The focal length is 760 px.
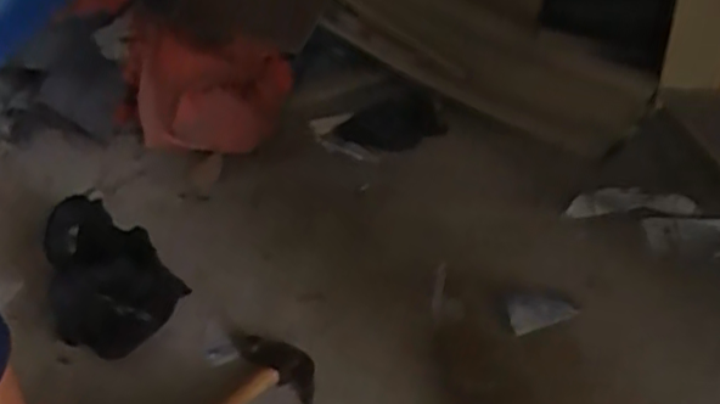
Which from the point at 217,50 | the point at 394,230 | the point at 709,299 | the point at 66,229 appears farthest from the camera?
the point at 217,50

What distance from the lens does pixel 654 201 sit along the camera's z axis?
1.272m

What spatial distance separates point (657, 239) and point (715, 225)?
11.9cm

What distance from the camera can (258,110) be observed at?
149.9cm

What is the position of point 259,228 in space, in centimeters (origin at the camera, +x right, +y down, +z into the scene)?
(-17.6, 4.6, 133.4)

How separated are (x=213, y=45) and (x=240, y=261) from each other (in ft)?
1.763

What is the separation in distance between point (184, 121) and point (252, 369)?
0.669 meters

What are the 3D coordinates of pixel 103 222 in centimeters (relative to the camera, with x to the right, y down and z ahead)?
(-31.1, 2.4, 92.3)

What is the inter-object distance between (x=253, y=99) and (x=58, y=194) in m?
0.411

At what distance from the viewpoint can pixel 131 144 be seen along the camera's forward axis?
4.883ft

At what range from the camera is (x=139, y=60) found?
1570 millimetres

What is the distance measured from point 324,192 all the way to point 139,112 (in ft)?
1.429

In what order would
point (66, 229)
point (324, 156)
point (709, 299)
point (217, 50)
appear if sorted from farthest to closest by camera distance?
point (217, 50), point (324, 156), point (709, 299), point (66, 229)

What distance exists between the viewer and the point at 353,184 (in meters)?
1.351

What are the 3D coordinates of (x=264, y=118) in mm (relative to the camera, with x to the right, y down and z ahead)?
(-187, -163, 1485)

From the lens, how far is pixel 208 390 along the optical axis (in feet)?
2.971

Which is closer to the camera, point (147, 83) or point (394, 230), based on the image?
point (394, 230)

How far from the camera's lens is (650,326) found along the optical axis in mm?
1082

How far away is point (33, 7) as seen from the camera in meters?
1.639

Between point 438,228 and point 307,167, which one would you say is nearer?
point 438,228

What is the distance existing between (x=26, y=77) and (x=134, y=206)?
1.481 ft

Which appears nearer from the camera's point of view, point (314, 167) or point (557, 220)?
point (557, 220)

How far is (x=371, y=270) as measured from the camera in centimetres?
119.5
